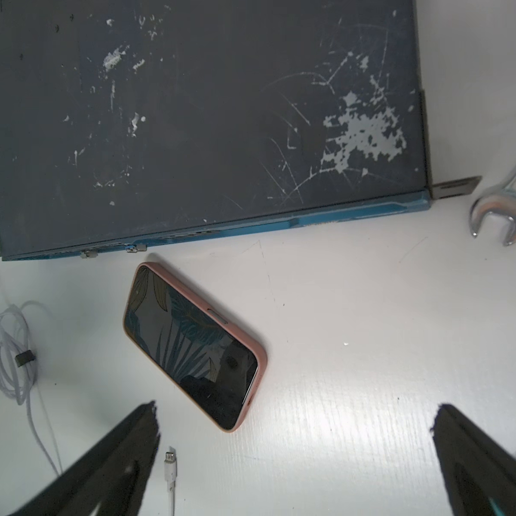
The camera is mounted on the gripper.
### Is the phone at (198, 348) on the gripper's right or left side?
My answer: left.

### If the end effector travels 0.2 metres straight along where it's pointed, does it stop short of the phone at (198, 348)? True or false?
False.

